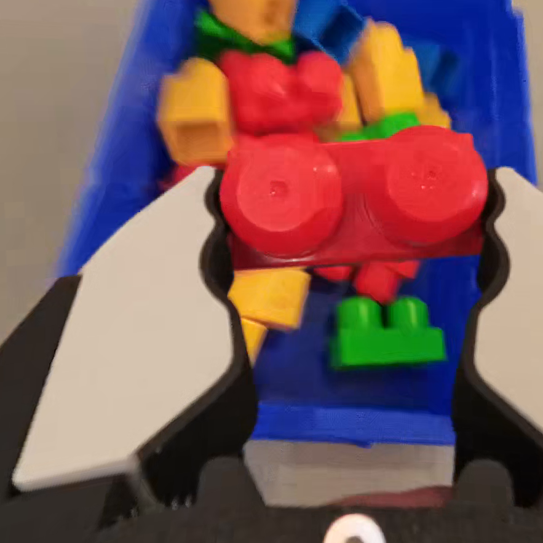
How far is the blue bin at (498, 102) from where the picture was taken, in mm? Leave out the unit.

281

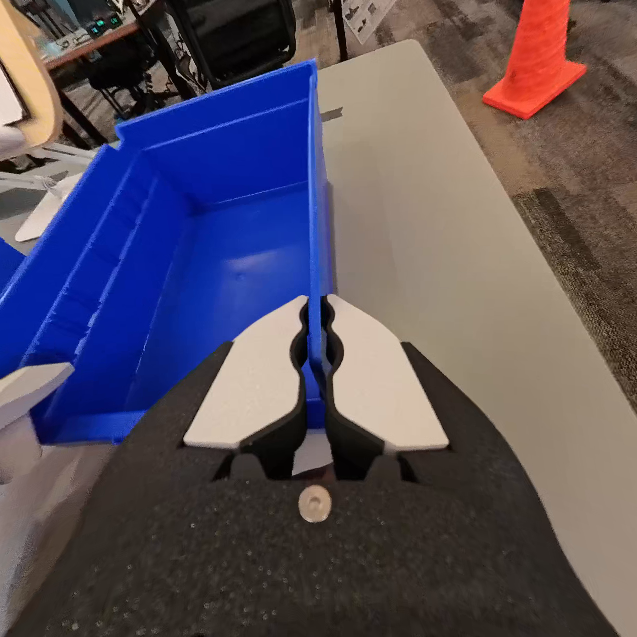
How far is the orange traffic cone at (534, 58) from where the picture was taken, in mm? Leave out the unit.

1166

